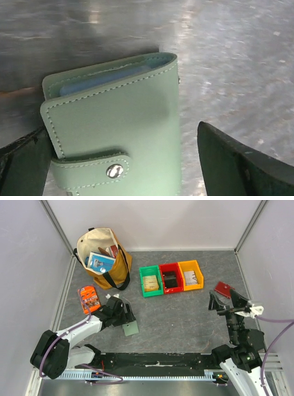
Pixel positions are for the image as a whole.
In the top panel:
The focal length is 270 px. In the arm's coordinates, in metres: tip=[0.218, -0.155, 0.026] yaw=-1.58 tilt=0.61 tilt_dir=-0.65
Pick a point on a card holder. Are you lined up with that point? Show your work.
Card holder: pixel (116, 137)
Where the gripper would land if lowered straight down: (123, 132)
Gap right in the picture ≈ -0.006 m
Gap up in the picture ≈ 0.001 m
Picture right, in the arm's axes = (cos(yaw), sin(yaw)) = (cos(-1.58), sin(-1.58)) = (-0.009, -1.000)
Picture up, in the arm's axes = (-sin(yaw), cos(yaw)) = (1.000, -0.009)
Move = gap right · picture right + gap up · picture up = -0.006 · (-0.009, -1.000) + 0.001 · (1.000, -0.009) = (0.001, 0.006) m
Goal = tip + move = (0.218, -0.155) + (0.001, 0.006) = (0.219, -0.149) m
Length of the move = √(0.001² + 0.006²) = 0.006 m
Lined up (within 0.02 m)? 0.006 < 0.02, so yes
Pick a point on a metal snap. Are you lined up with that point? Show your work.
Metal snap: pixel (114, 169)
Where the gripper would land if lowered straight down: (123, 132)
Gap right in the picture ≈ -0.008 m
Gap up in the picture ≈ -0.018 m
Picture right, in the arm's axes = (cos(yaw), sin(yaw)) = (cos(-1.58), sin(-1.58)) = (-0.009, -1.000)
Picture up, in the arm's axes = (-sin(yaw), cos(yaw)) = (1.000, -0.009)
Move = gap right · picture right + gap up · picture up = -0.008 · (-0.009, -1.000) + (-0.018) · (1.000, -0.009) = (-0.018, 0.008) m
Goal = tip + move = (0.218, -0.155) + (-0.018, 0.008) = (0.200, -0.147) m
Length of the move = √((-0.018)² + 0.008²) = 0.01970 m
Lined up (within 0.02 m)? 0.01970 < 0.02, so yes
